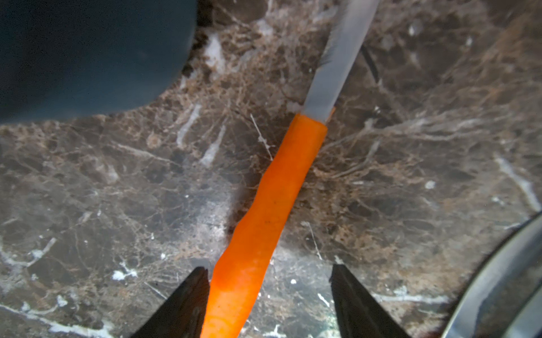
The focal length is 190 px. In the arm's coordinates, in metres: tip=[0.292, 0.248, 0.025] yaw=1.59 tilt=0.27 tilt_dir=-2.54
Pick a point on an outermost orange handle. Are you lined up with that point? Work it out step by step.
Outermost orange handle: pixel (241, 265)
Spot straight below the gripper: (275, 255)
Error right in the image ~ -0.014 m
Error up in the image ~ 0.006 m, after correcting for the viewing angle (in raw pixels, the point is below the landing spot)
Image right, in the arm's axes = (cos(yaw), sin(yaw)) = (cos(1.59), sin(1.59)) = (-0.019, 1.000)
Image up, in the arm's axes = (-sin(yaw), cos(yaw)) = (-1.000, -0.019)
Move = error right * image right + error up * image up = -0.014 * (-0.019, 1.000) + 0.006 * (-1.000, -0.019) = (-0.006, -0.014) m
Goal = tip + move = (0.292, 0.248) + (-0.006, -0.014) = (0.286, 0.234) m
Distance to move = sqrt((-0.006)**2 + (-0.014)**2) = 0.015 m
Lined up (within 0.02 m)? 0.015 < 0.02, so yes
